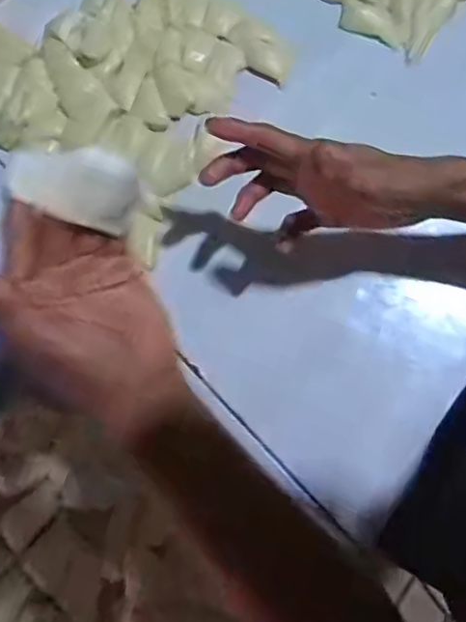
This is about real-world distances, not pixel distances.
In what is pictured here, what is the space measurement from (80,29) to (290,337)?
1.175 ft

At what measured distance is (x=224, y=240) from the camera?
22.53 inches

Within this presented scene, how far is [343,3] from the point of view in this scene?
22.82 inches

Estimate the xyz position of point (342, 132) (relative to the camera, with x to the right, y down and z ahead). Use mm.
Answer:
(109, -177, 593)

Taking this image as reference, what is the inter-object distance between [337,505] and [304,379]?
99 millimetres

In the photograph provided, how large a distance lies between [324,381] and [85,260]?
0.921ft

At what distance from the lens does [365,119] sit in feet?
1.93

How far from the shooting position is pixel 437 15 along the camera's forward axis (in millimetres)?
567

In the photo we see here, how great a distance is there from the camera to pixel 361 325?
56.8 cm

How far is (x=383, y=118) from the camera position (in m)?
0.58

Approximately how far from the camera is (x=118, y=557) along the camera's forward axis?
0.54 meters

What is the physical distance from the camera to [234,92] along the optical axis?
0.58 meters

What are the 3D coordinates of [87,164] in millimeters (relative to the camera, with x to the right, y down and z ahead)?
(-75, -76, 315)

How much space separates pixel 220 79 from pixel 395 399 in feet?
1.10

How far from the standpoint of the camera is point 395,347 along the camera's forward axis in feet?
1.85

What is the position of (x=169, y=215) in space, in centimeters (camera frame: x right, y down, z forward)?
(-5.8, -9.0, 57.2)

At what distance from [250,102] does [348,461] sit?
1.092 ft
